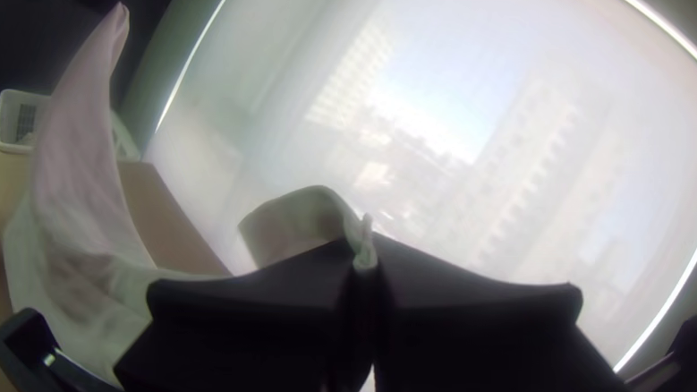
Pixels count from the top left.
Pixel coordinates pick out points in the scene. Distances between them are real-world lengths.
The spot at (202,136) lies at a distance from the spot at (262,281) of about 1.189 m.
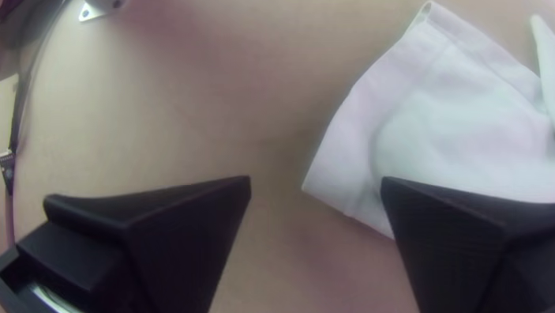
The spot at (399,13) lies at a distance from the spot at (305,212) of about 0.152 m.
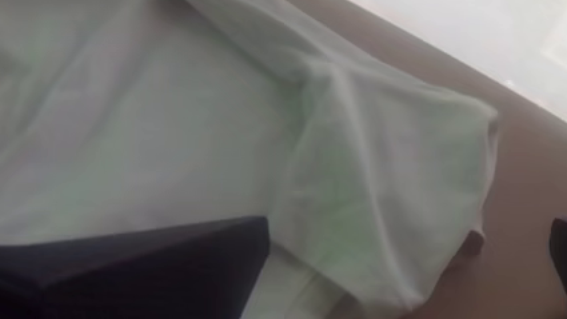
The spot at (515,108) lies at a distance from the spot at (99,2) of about 0.496 m.
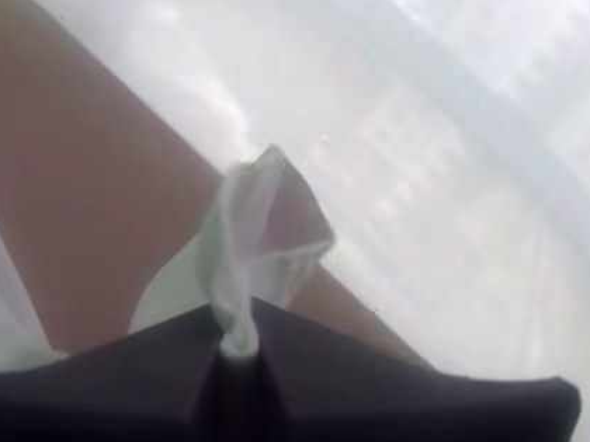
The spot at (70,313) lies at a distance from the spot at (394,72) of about 0.484 m.
